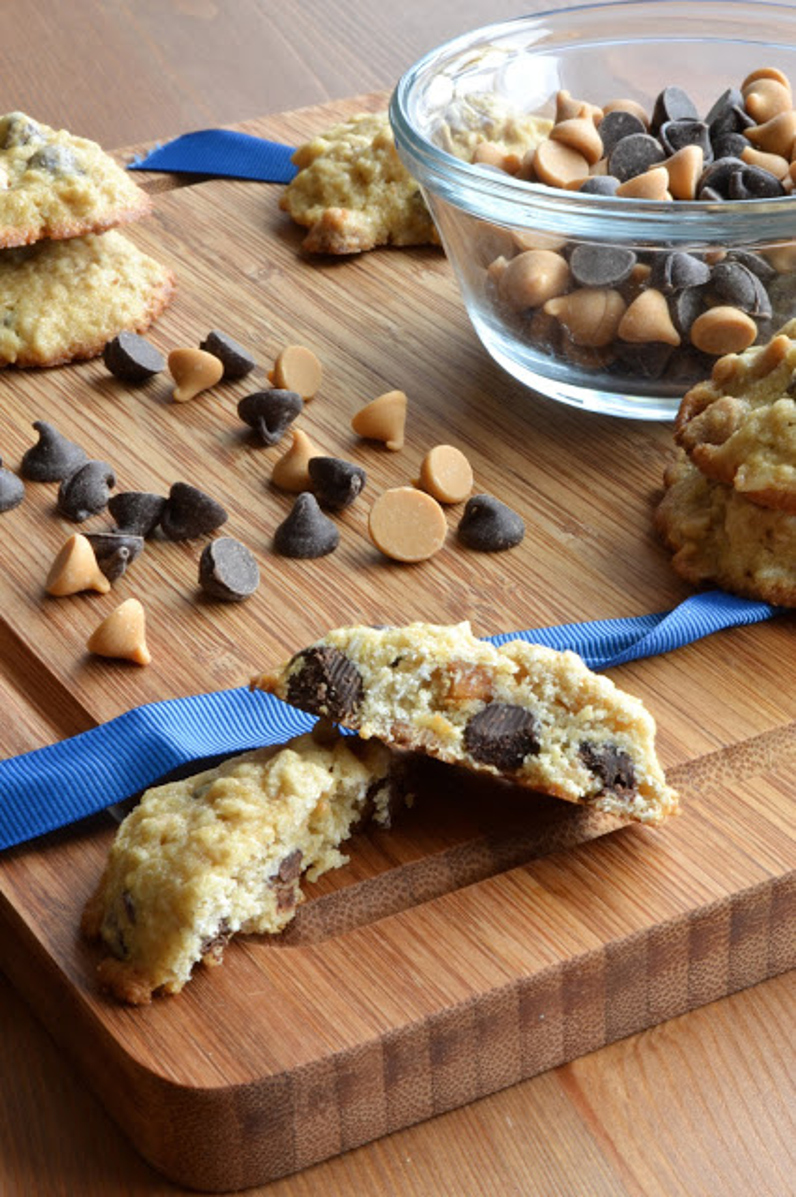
The distance from the camera to the chocolate chip located at (326, 683) is fourteen inches.
The distance from the butterscotch chip located at (408, 524) to the chocolate chip located at (326, 683) is three inches.
Looking at the cookie located at (488, 709) and the butterscotch chip located at (408, 524), the one further back is the butterscotch chip.
Seen from the camera, the point at (49, 453) lies at a depth of eighteen inches.
The Euclidean distance from the point at (374, 550) to the blue grosgrain ribbon located at (223, 156) measures six inches.
Depth-wise, of the point at (374, 550) and the point at (725, 60), the nearer is the point at (374, 550).
Between the point at (587, 620) and the blue grosgrain ribbon located at (223, 156), the one more in the foreground is the point at (587, 620).
